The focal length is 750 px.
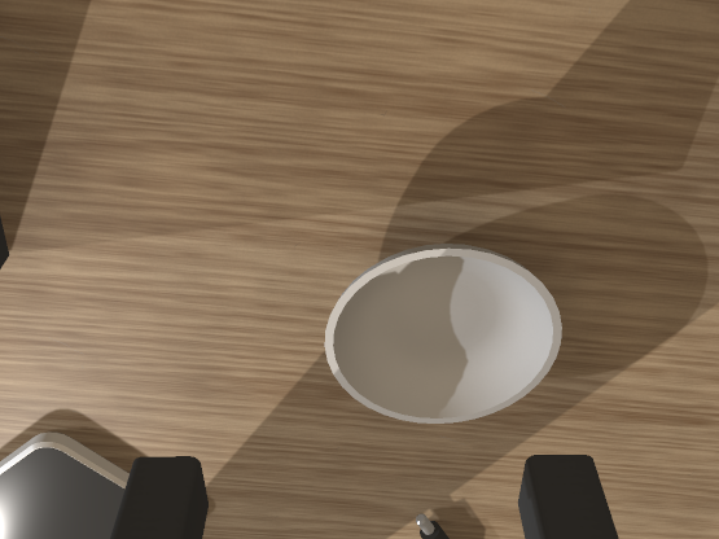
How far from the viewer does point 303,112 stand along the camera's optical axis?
0.230 metres

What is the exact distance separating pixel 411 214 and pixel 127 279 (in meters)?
0.106

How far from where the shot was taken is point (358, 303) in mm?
266

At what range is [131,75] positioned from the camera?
8.78 inches

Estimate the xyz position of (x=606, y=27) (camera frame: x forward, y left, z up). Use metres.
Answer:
(0.214, -0.071, 0.070)

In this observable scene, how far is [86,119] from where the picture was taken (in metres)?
0.232

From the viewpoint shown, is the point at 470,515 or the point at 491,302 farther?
the point at 470,515

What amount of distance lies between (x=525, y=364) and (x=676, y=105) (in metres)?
0.104

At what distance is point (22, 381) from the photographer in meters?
0.302

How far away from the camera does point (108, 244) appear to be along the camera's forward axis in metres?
0.260

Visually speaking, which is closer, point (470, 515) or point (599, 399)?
point (599, 399)

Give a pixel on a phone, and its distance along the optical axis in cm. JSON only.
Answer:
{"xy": [35, 509], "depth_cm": 34.0}

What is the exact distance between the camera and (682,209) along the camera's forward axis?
0.252m

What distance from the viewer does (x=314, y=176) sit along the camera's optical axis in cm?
24.4

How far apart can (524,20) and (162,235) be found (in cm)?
13.8

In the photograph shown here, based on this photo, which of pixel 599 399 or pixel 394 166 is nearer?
pixel 394 166

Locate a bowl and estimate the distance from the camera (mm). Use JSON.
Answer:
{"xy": [443, 334], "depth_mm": 281}

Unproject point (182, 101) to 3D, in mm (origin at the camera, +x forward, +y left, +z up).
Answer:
(228, 55, 52)

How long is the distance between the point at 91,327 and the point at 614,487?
0.787ft
